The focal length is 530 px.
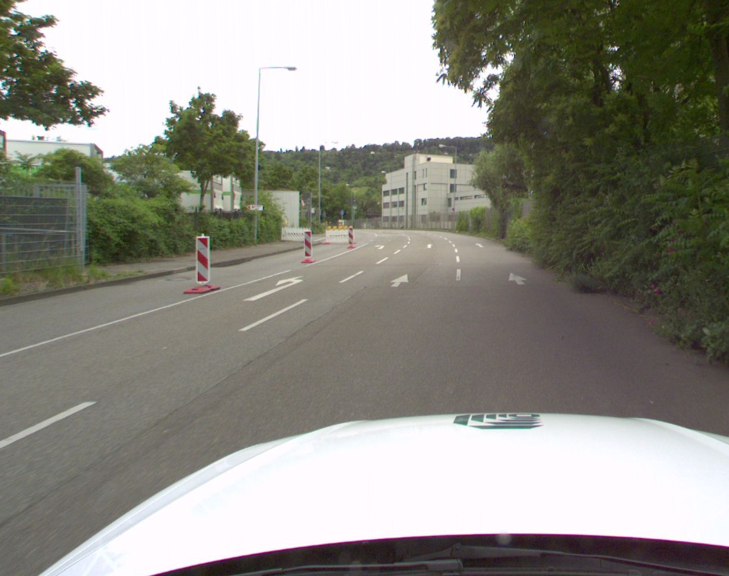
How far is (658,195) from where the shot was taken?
628 cm

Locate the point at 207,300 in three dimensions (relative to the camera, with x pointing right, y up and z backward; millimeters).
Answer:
(-3042, -184, -12138)

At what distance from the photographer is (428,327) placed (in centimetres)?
786

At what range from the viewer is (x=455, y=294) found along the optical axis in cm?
1113

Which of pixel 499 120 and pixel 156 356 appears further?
pixel 499 120

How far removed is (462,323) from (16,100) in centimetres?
1450

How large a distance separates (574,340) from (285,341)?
3.80m

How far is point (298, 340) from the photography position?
759 cm

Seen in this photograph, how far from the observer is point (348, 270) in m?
18.5

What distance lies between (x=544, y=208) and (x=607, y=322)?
310 inches

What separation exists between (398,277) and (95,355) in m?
9.02

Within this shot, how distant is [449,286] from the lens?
492 inches

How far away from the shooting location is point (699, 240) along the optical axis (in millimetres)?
5018

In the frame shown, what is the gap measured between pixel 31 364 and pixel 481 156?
106 ft

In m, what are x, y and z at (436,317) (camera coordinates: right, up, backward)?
(1.22, -0.48, -8.64)

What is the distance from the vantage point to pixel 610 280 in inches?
373

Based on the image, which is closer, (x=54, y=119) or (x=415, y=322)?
(x=415, y=322)

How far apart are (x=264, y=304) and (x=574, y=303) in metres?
5.93

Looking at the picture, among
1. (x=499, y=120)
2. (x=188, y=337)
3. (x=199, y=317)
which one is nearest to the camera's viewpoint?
(x=188, y=337)

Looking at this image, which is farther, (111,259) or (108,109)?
(111,259)

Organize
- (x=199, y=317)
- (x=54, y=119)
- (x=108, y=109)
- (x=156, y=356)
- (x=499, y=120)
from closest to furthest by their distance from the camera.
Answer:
(x=156, y=356) < (x=199, y=317) < (x=499, y=120) < (x=54, y=119) < (x=108, y=109)

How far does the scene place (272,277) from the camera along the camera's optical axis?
667 inches

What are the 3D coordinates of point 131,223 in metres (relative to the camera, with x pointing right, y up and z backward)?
(-7.88, 2.41, -21.10)
